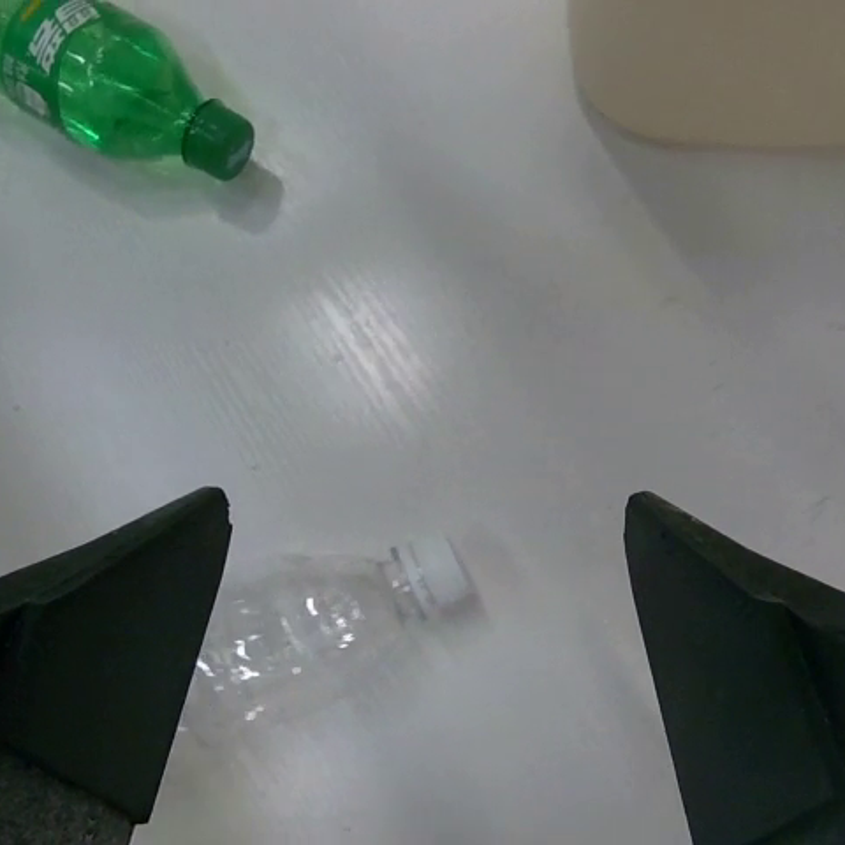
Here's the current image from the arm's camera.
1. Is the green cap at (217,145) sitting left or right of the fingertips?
left
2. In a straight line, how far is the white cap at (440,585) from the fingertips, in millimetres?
168 millimetres
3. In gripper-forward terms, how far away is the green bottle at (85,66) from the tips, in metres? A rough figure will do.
0.21 metres
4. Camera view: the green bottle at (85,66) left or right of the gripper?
left
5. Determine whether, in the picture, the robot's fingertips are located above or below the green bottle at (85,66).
below
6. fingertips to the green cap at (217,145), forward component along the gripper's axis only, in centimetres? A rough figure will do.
20 centimetres
